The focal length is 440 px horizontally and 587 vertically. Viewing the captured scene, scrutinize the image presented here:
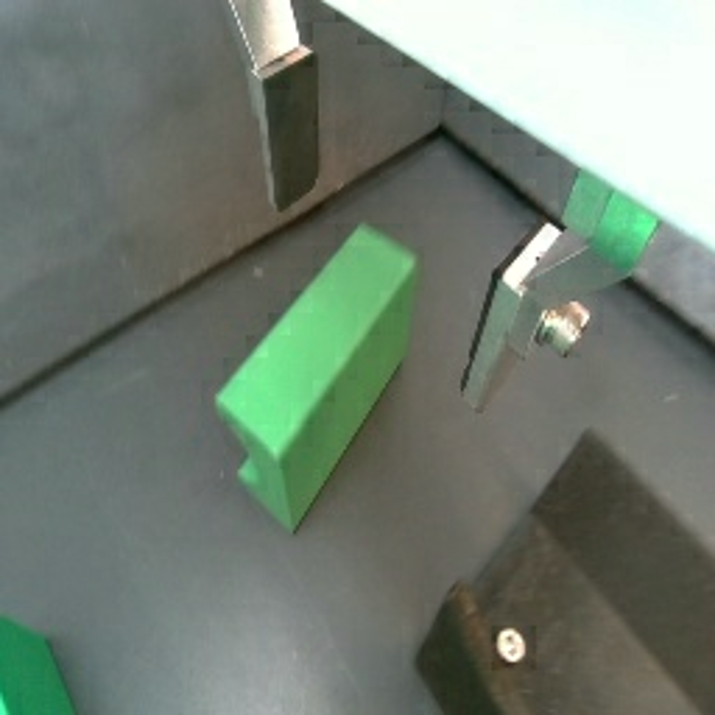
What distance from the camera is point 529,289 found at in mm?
109

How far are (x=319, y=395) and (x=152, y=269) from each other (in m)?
0.150

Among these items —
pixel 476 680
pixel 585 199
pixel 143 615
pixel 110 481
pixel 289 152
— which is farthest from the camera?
pixel 110 481

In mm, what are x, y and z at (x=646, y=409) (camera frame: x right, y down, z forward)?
(167, 21, 244)

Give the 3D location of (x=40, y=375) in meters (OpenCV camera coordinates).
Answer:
(-0.174, 0.006, 0.244)

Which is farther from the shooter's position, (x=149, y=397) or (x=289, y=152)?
(x=149, y=397)

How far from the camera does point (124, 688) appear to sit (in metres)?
0.179

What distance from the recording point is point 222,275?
11.40 inches

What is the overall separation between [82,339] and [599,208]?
0.262 m

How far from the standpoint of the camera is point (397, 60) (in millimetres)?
336

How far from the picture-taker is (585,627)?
18.4 centimetres

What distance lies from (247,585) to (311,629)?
0.109ft

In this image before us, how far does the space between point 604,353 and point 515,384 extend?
0.202 feet

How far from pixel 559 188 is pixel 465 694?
263 mm

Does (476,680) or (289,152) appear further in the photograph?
(289,152)

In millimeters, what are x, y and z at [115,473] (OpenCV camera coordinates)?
(-120, 44, 224)

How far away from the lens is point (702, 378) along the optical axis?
25.4cm

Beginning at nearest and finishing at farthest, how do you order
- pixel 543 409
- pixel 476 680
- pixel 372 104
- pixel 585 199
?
pixel 585 199, pixel 476 680, pixel 543 409, pixel 372 104

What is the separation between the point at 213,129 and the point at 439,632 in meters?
0.251

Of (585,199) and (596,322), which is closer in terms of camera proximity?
(585,199)

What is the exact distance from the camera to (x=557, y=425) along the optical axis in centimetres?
23.9

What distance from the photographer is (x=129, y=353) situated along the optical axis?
25.9cm

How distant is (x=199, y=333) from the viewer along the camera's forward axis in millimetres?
267
